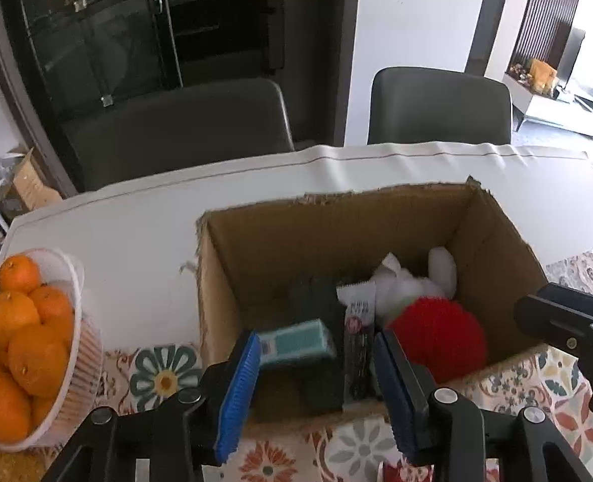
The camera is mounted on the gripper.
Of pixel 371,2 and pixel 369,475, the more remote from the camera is pixel 371,2.
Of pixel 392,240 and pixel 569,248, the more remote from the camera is pixel 569,248.
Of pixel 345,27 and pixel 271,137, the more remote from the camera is pixel 345,27.
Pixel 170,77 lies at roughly 114.7 cm from the camera.
